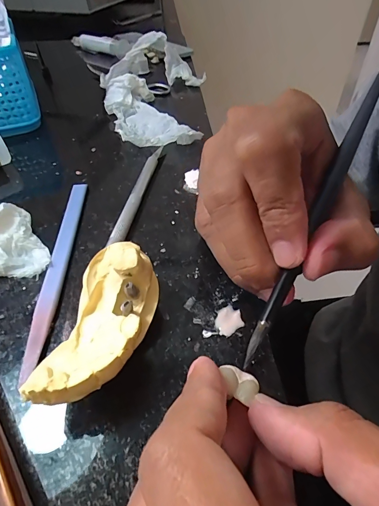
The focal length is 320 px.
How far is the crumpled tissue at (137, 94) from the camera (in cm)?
30.7
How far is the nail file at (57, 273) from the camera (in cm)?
17.1
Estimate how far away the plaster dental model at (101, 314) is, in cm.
12.6
